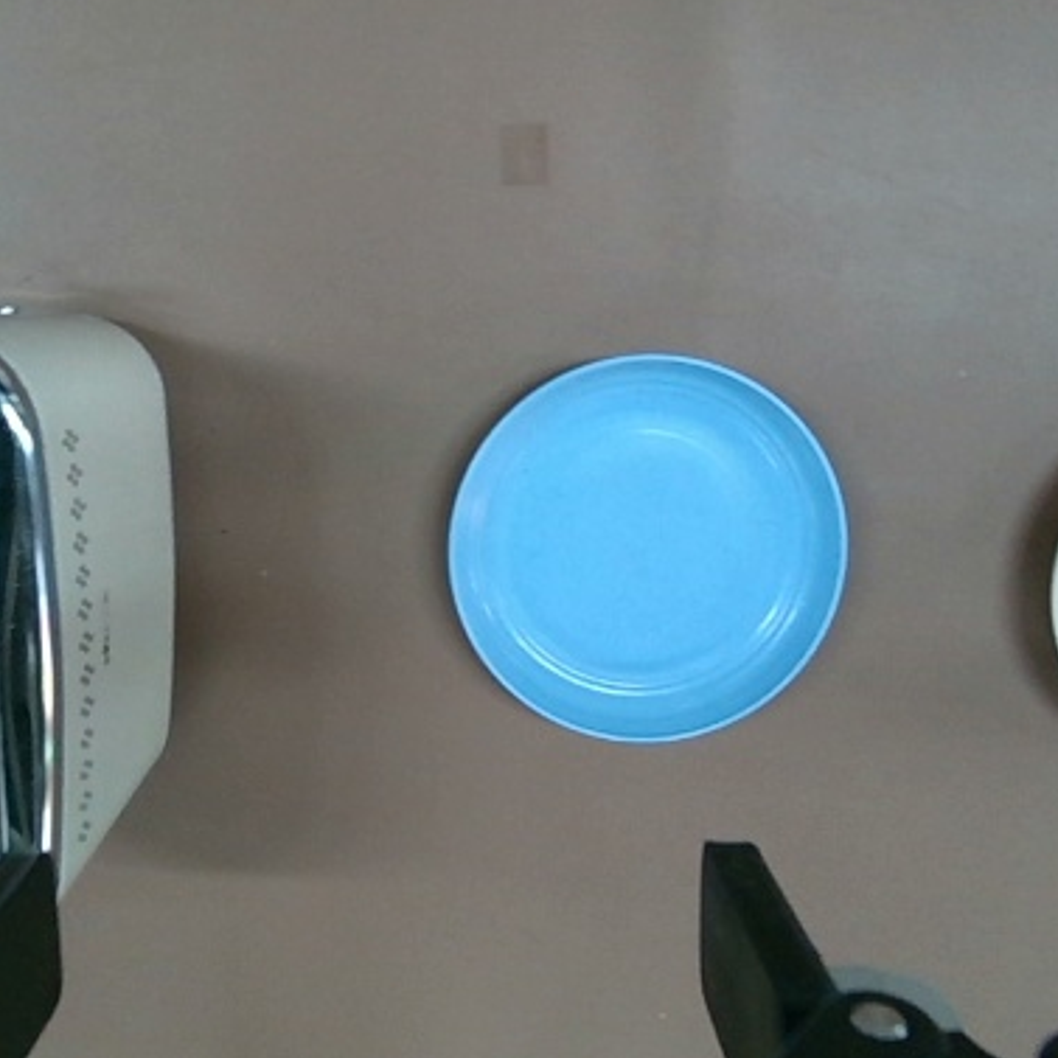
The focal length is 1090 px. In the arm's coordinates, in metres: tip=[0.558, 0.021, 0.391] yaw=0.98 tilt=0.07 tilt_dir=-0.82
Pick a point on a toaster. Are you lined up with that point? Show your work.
Toaster: at (82, 593)
Spot straight below the gripper: (448, 459)
Gap right in the picture ≈ -0.137 m
Gap up in the picture ≈ -0.026 m
Picture right, in the arm's axes = (cos(yaw), sin(yaw)) = (cos(0.98), sin(0.98)) = (0.557, 0.830)
Picture up, in the arm's axes = (-sin(yaw), cos(yaw)) = (-0.830, 0.557)
Move = gap right * picture right + gap up * picture up = -0.137 * (0.557, 0.830) + (-0.026) * (-0.830, 0.557) = (-0.055, -0.128) m
Goal = tip + move = (0.558, 0.021) + (-0.055, -0.128) = (0.503, -0.107) m
Length of the move = sqrt((-0.055)^2 + (-0.128)^2) = 0.139 m
Lined up (within 0.02 m)? 0.139 >= 0.02, so no
